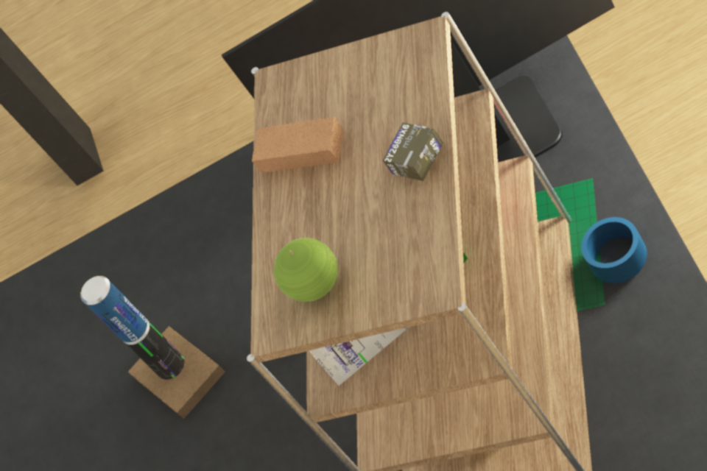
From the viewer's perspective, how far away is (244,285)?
134.23 inches

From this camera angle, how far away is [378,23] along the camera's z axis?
3.075 meters

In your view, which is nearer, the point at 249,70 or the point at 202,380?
the point at 249,70

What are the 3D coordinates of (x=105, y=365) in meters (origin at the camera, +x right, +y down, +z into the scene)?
(-0.431, 0.226, 3.441)

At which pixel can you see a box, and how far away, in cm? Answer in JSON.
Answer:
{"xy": [185, 382], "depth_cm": 331.7}

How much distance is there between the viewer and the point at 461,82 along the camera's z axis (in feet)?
10.469

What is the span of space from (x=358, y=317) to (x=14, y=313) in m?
1.202

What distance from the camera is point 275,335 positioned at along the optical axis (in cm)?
260.4

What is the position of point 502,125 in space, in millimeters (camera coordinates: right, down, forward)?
(253, -187, 3353)

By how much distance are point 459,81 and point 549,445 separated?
2.016ft

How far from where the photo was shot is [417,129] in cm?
264.5

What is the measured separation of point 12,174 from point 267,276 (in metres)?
2.167

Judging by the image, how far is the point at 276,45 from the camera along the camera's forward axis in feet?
9.965

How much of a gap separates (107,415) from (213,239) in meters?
0.365

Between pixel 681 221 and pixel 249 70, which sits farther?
pixel 681 221

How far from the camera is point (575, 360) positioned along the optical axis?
3041mm

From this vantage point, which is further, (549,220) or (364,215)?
(549,220)

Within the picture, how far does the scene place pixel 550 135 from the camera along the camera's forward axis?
330.1 centimetres
